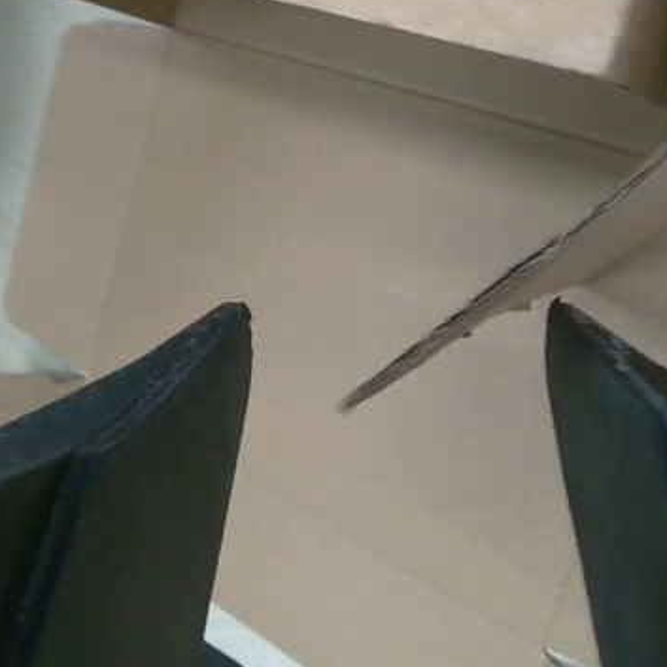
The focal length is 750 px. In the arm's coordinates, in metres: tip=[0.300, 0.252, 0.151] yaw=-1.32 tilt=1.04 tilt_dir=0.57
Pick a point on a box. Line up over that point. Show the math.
Box: pixel (335, 171)
Going straight down, the gripper lands at: (571, 306)
Error right in the image ≈ -0.096 m
Error up in the image ≈ 0.055 m
Image right, in the arm's axes = (cos(yaw), sin(yaw)) = (cos(-1.32), sin(-1.32)) = (0.248, -0.969)
Image up, in the arm's axes = (-sin(yaw), cos(yaw)) = (0.969, 0.248)
Move = error right × image right + error up × image up = -0.096 × (0.248, -0.969) + 0.055 × (0.969, 0.248) = (0.029, 0.107) m
Target = tip + move = (0.300, 0.252) + (0.029, 0.107) = (0.329, 0.359) m
Distance to move = √(0.029² + 0.107²) = 0.111 m
Already lined up (within 0.02 m)? 0.111 ≥ 0.02, so no
